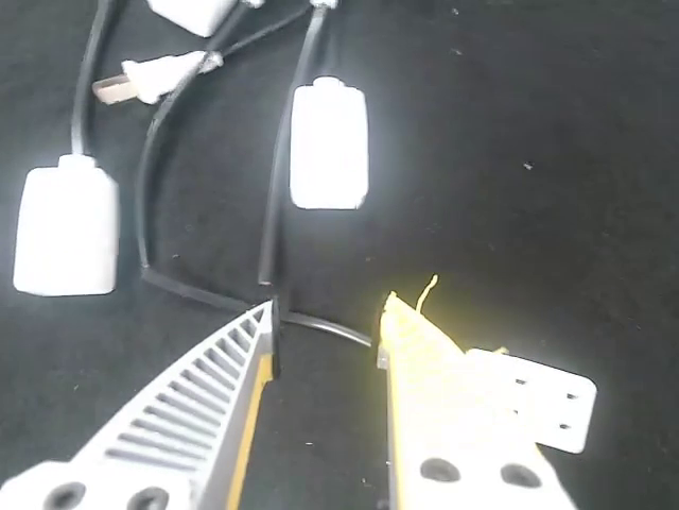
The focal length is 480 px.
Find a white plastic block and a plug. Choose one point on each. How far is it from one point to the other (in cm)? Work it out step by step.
White plastic block: at (329, 130), depth: about 21.0 cm
Plug: at (67, 231), depth: about 19.3 cm
Gap in the image plane: about 11.3 cm
Depth gap = 21.0 - 19.3 = 1.7 cm
Straight-line distance = sqrt(gap in the image plane^2 + depth gap^2) = sqrt(11.3^2 + 1.7^2) = 11.4 cm
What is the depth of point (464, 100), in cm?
23.5
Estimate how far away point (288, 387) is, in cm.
20.5
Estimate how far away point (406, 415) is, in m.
0.09
